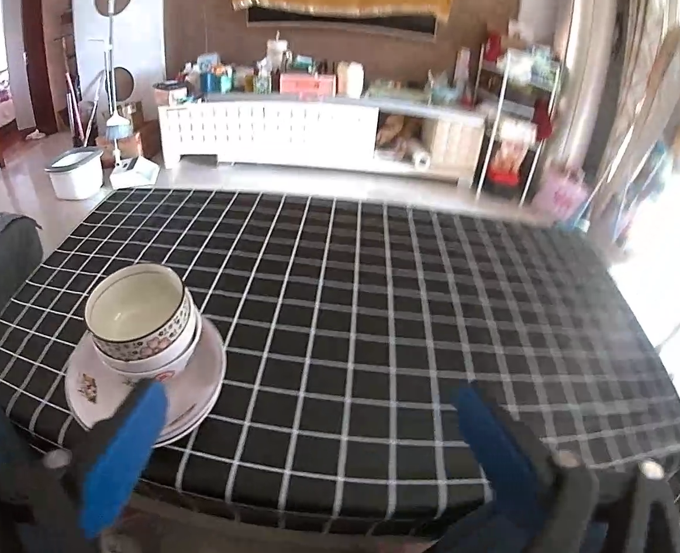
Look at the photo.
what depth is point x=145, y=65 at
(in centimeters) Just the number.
162.2
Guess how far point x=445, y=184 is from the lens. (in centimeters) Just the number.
180.1
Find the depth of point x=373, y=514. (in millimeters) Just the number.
267
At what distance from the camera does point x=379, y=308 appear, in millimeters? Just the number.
467
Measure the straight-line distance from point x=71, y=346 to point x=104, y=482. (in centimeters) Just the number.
40.7
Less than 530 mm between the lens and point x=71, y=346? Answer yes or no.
Yes
